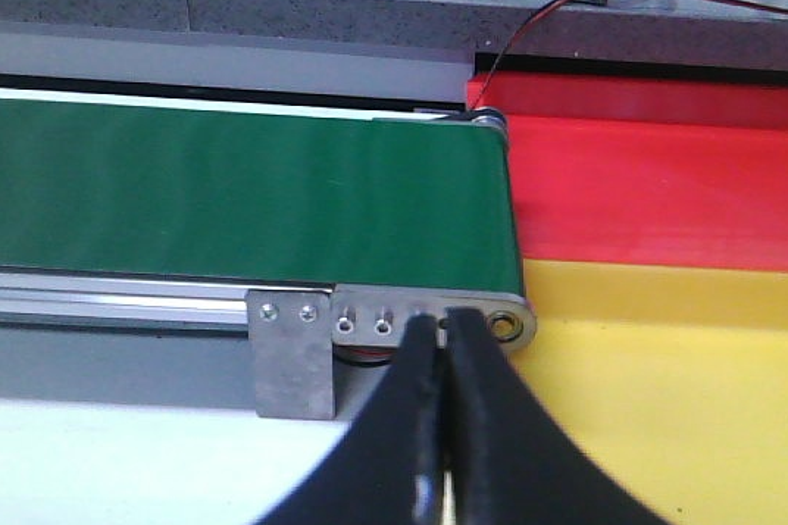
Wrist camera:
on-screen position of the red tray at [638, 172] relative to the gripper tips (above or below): above
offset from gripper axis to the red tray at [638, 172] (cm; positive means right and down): (14, 11)
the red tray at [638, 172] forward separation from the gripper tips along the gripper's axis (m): 0.39
